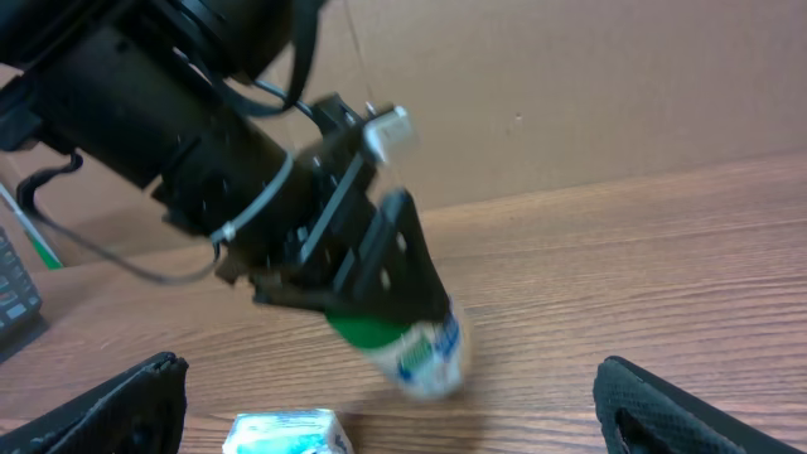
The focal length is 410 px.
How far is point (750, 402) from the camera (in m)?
0.251
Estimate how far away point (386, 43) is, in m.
0.548
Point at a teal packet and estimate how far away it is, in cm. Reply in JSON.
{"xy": [284, 433], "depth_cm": 26.0}
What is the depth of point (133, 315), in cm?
57.8
